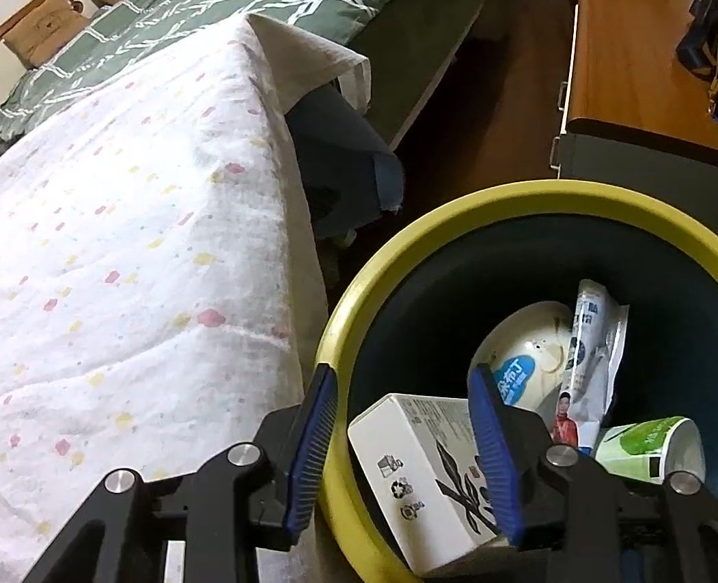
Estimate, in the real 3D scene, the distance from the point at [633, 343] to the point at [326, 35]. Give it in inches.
Somewhere around 28.5 inches.
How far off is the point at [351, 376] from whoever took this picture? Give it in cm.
About 18.5 centimetres.
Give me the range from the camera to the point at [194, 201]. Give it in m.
The point at [194, 201] sits about 0.187 metres away.
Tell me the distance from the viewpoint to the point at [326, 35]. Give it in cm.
About 67.8 centimetres from the camera.
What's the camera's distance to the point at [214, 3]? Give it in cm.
About 114.2 centimetres from the camera.
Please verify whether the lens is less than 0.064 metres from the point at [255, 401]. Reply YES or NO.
NO
